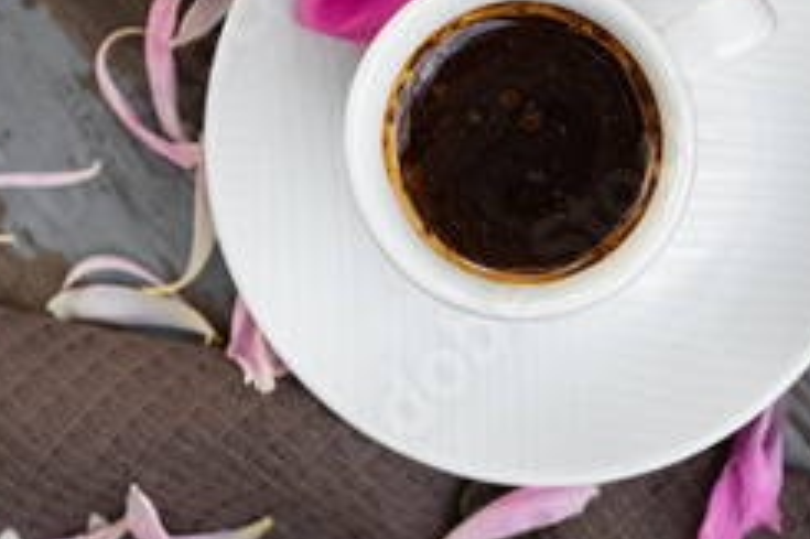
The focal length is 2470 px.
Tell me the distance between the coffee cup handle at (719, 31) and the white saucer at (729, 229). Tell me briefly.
45 millimeters
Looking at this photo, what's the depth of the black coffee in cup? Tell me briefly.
Roughly 436 millimeters.
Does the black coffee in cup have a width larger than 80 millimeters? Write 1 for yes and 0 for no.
0
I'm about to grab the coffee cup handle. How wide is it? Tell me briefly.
It's about 10 millimeters across.
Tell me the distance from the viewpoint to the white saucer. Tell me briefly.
Roughly 427 millimeters.
